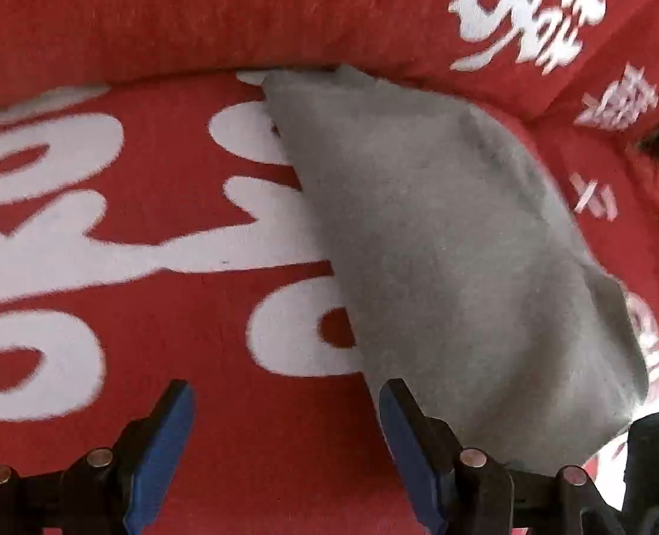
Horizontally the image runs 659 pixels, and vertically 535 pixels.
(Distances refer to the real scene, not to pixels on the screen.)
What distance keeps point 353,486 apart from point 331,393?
0.060 m

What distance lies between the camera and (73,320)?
0.160 metres

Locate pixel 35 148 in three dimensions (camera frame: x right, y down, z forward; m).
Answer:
(-0.187, -0.082, 0.173)

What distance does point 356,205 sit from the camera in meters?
0.217

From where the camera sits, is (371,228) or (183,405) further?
(371,228)

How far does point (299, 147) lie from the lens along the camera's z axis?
0.234 metres

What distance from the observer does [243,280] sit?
20.3 cm

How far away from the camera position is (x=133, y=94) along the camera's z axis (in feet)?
0.681

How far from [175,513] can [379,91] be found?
0.323m

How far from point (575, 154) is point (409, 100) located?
1.080ft

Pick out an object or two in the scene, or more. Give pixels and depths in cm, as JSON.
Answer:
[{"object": "grey garment", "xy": [450, 253], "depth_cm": 19.6}, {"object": "red sofa seat cushion", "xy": [204, 459], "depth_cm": 16.7}]

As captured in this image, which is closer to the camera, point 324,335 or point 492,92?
point 324,335

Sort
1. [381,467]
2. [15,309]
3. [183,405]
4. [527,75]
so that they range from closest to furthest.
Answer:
[183,405] < [15,309] < [381,467] < [527,75]

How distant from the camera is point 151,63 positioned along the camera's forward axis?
0.185 meters

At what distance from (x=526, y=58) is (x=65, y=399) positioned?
0.415 metres

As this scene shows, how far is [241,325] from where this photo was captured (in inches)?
7.72

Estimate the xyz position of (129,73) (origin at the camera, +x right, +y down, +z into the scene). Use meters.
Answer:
(-0.124, -0.128, 0.186)

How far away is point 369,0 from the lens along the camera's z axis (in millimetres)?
176
